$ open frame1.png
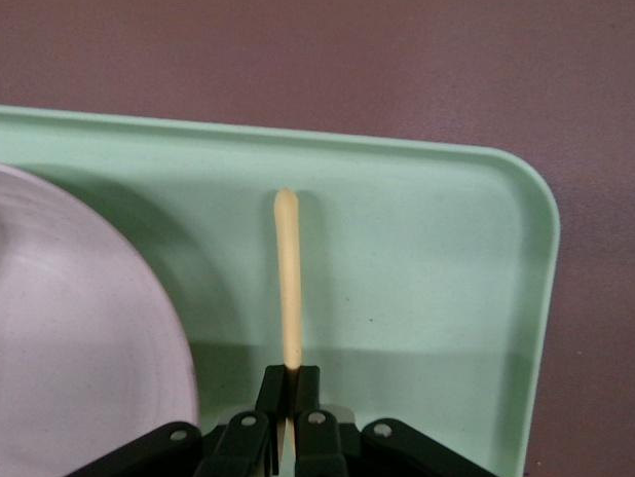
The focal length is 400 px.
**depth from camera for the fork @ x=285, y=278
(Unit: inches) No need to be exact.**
6 inches, roughly.

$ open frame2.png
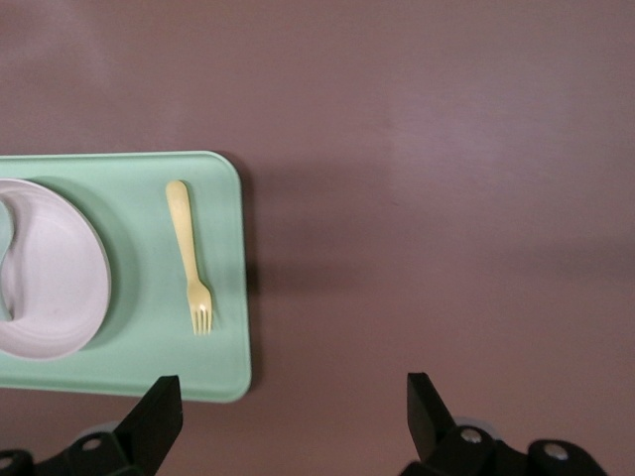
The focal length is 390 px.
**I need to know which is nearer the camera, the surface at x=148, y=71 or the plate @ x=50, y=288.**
The surface at x=148, y=71, by the look of it.

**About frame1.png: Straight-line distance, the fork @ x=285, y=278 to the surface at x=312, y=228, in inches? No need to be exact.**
Looks like 1 inch.

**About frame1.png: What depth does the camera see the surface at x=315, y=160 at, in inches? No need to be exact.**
Maybe 7 inches.

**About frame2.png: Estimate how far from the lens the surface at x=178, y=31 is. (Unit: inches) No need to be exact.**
14 inches, roughly.

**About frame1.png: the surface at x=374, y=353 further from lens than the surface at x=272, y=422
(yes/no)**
Yes

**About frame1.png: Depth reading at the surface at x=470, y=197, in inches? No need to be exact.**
That's 7 inches.

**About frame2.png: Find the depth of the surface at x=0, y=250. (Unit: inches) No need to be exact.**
Close to 16 inches.

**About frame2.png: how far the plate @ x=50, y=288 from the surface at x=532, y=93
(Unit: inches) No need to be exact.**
roughly 21 inches

